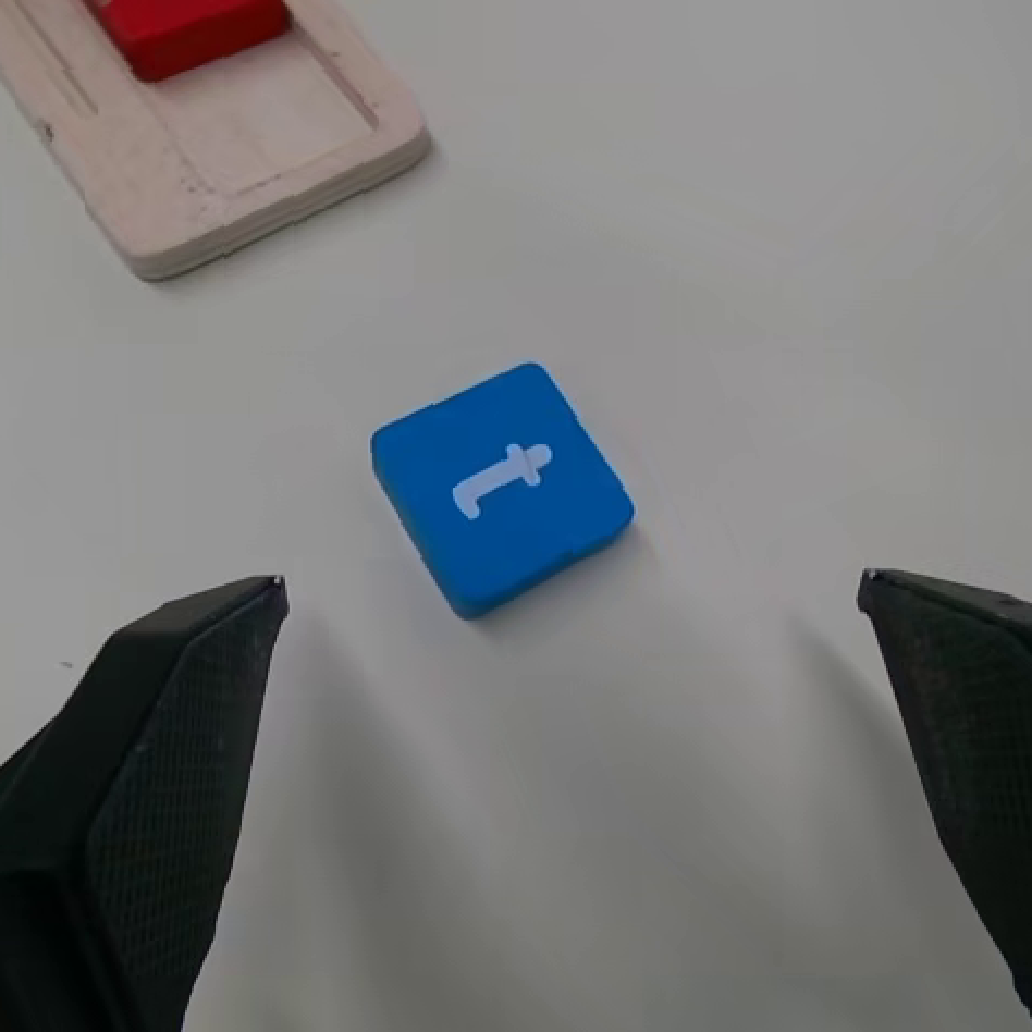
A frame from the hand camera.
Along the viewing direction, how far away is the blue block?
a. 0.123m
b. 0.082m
a
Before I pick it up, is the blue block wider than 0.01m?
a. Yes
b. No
a
